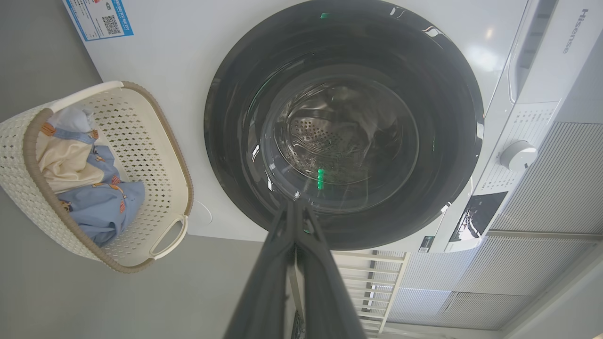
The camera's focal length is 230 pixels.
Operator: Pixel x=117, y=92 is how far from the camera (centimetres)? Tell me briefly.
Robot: About 36.8 centimetres.
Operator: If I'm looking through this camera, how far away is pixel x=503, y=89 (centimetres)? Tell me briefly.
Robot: 33.9 centimetres, roughly.
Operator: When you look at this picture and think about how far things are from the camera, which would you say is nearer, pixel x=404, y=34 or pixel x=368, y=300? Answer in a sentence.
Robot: Pixel x=404, y=34 sits closer.
